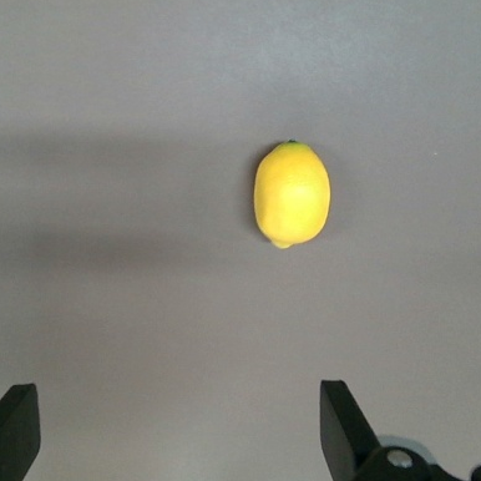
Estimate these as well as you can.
From the hand's current position, the lemon is to the right.
In the pointing direction, the distance still to close between the jaws and the lemon is 22.8 cm.
The gripper's vertical error to the lemon, expressed in its own frame, is 6.1 cm up.
